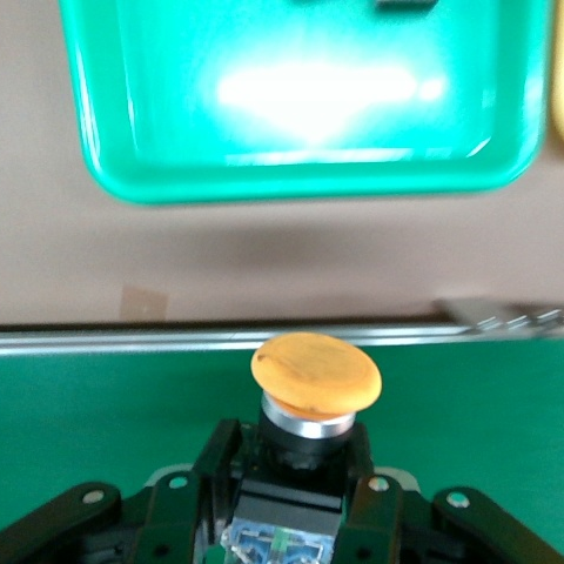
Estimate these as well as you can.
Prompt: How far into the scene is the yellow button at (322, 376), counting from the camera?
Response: 13.5 cm

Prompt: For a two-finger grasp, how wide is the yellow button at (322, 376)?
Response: 3.8 cm

